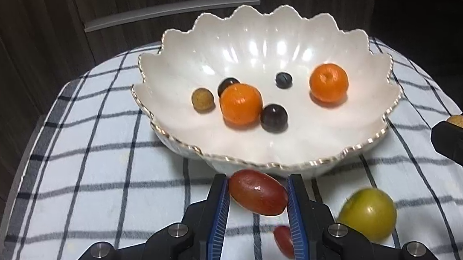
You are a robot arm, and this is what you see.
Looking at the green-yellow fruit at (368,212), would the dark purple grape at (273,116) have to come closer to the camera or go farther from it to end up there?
Closer.
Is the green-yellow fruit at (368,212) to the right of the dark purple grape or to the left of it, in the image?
Right.
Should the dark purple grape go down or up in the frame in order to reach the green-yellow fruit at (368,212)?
Down.
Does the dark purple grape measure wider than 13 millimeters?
Yes.
